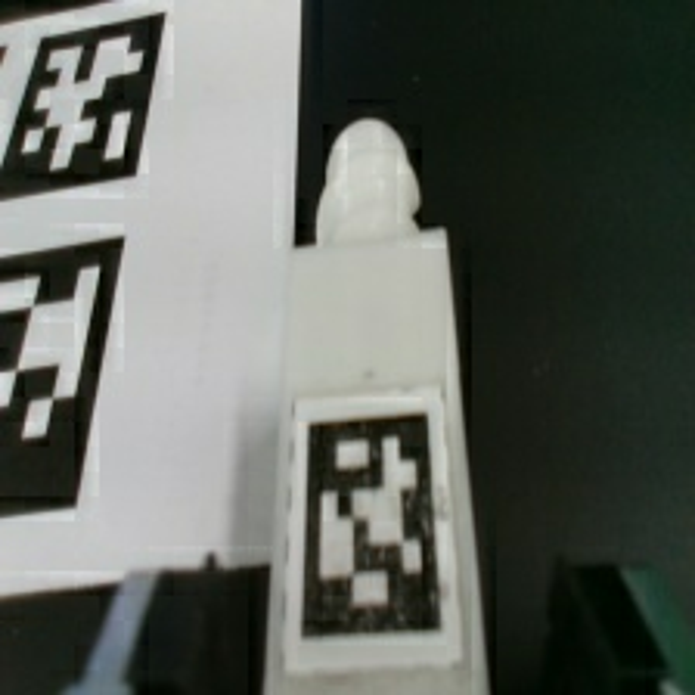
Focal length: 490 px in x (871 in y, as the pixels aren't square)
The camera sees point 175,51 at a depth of 17cm.
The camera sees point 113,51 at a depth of 17cm.
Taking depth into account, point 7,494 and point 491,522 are 11cm apart.
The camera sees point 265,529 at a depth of 11cm.
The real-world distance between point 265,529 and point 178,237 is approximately 6cm.
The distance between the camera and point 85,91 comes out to 17cm.
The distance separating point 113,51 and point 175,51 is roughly 2cm.
